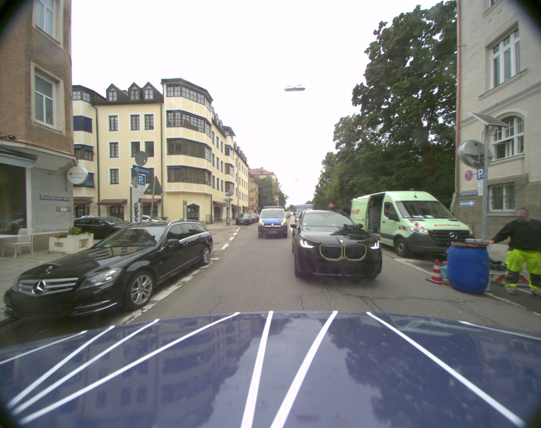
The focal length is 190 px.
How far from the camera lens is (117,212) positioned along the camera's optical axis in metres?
23.4

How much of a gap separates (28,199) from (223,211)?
2469 cm

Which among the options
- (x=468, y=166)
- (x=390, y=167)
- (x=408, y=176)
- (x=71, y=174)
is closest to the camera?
(x=468, y=166)

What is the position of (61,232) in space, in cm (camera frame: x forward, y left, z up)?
(795, 882, -70)

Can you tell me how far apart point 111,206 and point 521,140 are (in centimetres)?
3422

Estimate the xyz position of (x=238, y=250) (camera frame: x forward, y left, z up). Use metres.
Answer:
(8.97, 1.56, -1.61)

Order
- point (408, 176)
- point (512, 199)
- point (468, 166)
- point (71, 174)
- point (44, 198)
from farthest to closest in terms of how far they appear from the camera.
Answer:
1. point (408, 176)
2. point (512, 199)
3. point (71, 174)
4. point (44, 198)
5. point (468, 166)

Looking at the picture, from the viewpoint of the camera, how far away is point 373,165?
26017 millimetres

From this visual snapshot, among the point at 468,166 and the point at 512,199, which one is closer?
the point at 468,166

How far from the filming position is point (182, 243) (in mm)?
4895

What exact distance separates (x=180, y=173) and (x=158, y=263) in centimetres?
2134

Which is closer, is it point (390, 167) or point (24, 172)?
point (24, 172)

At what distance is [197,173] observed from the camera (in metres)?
23.2

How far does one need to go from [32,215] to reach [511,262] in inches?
550

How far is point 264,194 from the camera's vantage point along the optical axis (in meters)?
71.9

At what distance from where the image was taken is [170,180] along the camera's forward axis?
24735 millimetres

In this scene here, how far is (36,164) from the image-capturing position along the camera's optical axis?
22.7 feet

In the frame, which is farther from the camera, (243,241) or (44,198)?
(243,241)

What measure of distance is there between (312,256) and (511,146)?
1216cm

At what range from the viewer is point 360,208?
10392mm

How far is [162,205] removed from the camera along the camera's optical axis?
22.4 m

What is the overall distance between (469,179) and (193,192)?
22928mm

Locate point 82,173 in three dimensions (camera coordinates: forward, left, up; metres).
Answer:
(8.07, 8.04, 1.80)
